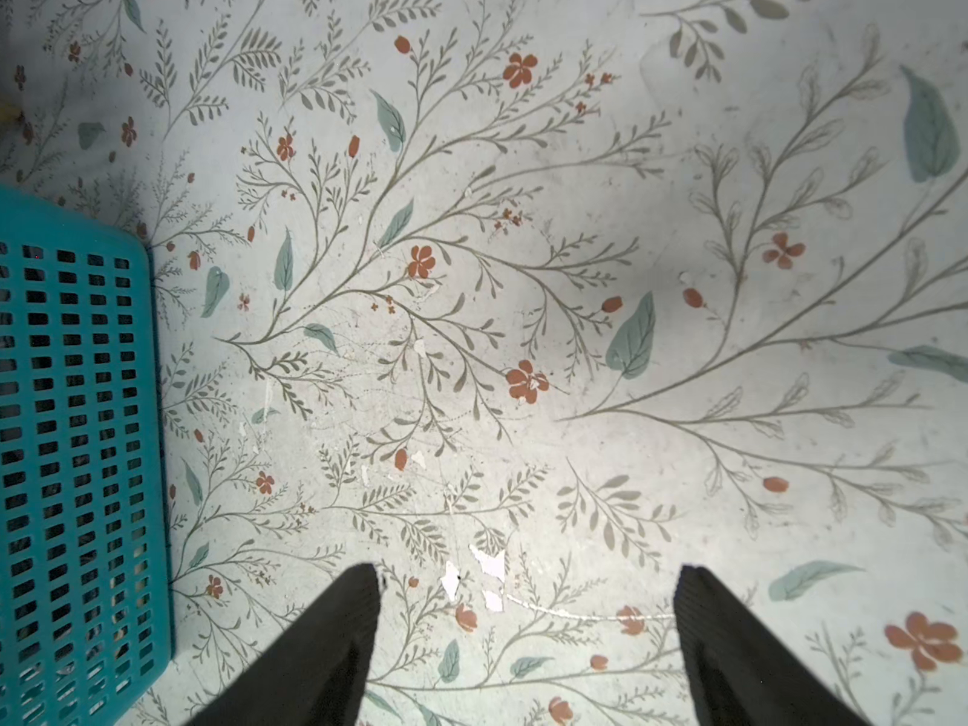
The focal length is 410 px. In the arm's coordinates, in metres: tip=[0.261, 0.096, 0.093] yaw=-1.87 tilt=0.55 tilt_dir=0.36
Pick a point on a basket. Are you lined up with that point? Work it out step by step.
Basket: pixel (66, 503)
Going straight down, the gripper lands at: (601, 477)
Offset right in the picture ~ -0.277 m
Offset up in the picture ~ -0.031 m
Picture right, in the arm's axes = (cos(yaw), sin(yaw)) = (cos(-1.87), sin(-1.87)) = (-0.295, -0.956)
Picture up, in the arm's axes = (-sin(yaw), cos(yaw)) = (0.956, -0.295)
Move = offset right * picture right + offset up * picture up = -0.277 * (-0.295, -0.956) + (-0.031) * (0.956, -0.295) = (0.052, 0.274) m
Goal = tip + move = (0.261, 0.096) + (0.052, 0.274) = (0.313, 0.370) m
Length of the move = sqrt(0.052**2 + 0.274**2) = 0.279 m
Lined up (within 0.02 m)? 0.279 >= 0.02, so no
